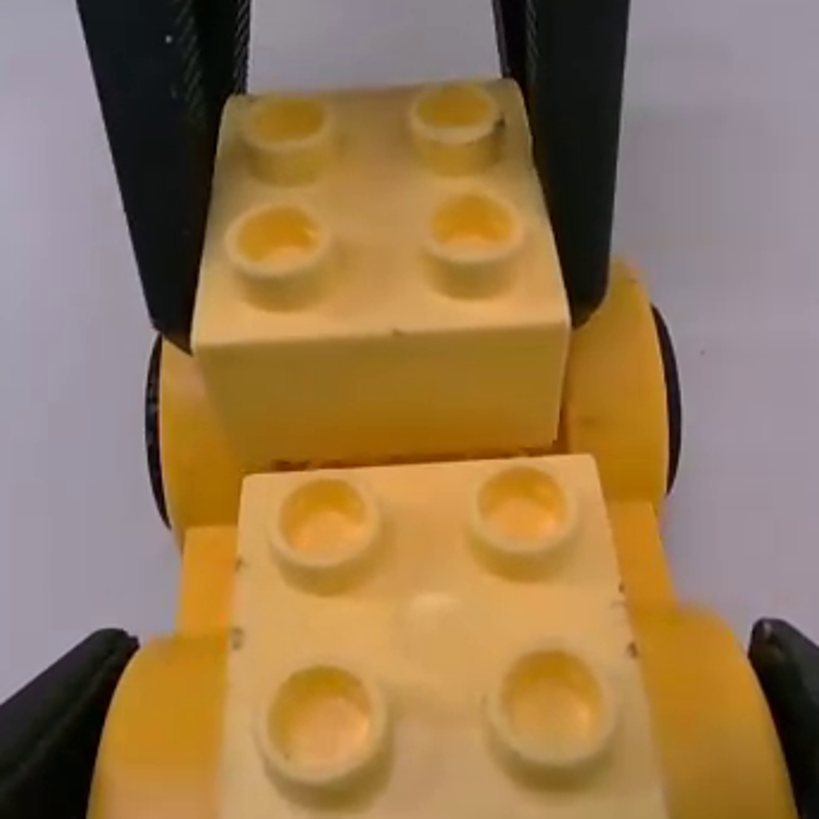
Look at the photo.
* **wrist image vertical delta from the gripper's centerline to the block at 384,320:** 0.038m up
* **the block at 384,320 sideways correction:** 0.005m left
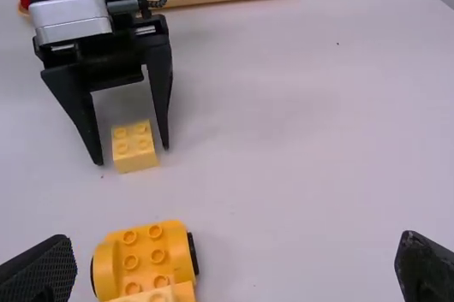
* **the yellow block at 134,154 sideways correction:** 0.077m left
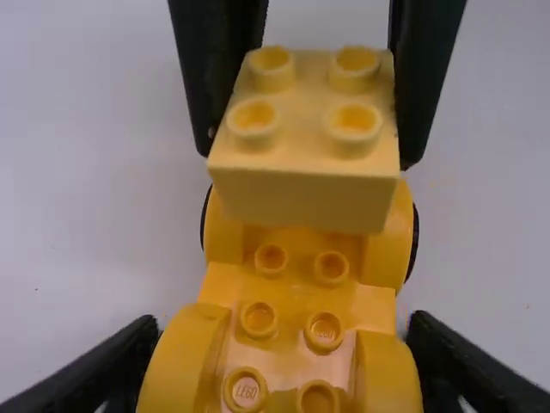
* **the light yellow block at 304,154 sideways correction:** 0.003m right
